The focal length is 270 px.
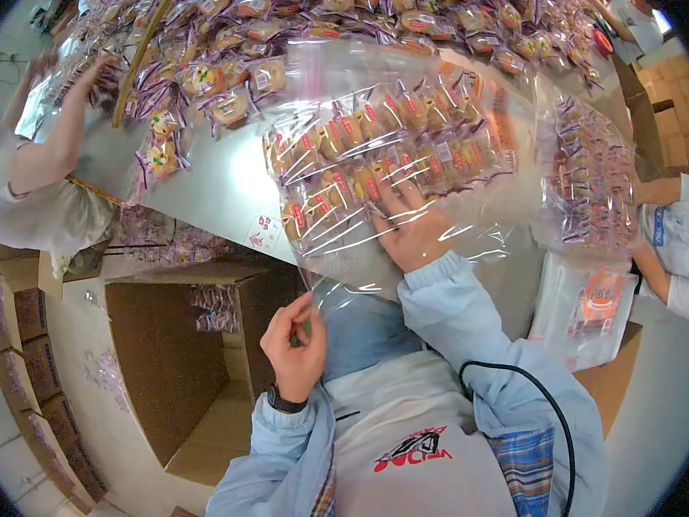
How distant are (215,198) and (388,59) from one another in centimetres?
37.4

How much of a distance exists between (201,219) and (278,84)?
0.846ft

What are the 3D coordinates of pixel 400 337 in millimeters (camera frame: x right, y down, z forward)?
(98, 137, 443)

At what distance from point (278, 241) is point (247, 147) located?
6.52 inches

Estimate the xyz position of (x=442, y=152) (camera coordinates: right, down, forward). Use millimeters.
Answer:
(138, -147, 333)

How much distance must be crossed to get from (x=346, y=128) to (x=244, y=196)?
19.1 centimetres

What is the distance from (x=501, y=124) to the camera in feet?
1.29

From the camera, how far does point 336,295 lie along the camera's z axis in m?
0.45

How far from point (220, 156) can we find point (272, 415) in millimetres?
411

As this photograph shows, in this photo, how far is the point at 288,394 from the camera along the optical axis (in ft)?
1.03

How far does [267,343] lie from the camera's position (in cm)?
30.5

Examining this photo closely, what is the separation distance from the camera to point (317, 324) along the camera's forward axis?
32.5 centimetres

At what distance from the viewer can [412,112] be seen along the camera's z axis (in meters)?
0.32

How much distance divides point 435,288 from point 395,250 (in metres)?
0.07

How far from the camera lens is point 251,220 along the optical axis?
39.3 cm

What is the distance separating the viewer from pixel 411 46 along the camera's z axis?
1.118ft

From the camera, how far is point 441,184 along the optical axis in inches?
13.48

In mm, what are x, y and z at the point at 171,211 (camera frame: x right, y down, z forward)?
(-300, -82, 385)
